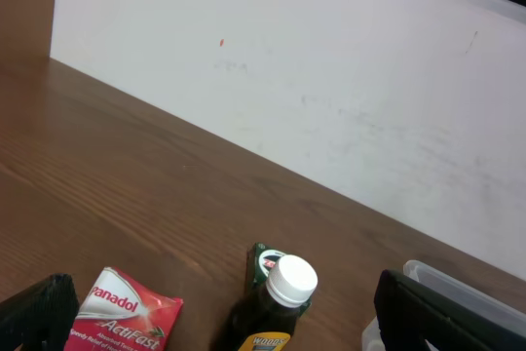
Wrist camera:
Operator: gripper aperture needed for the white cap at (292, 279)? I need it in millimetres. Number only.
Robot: 29
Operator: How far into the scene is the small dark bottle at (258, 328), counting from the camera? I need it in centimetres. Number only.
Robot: 21.7
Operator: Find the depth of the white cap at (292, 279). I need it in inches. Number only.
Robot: 8.0
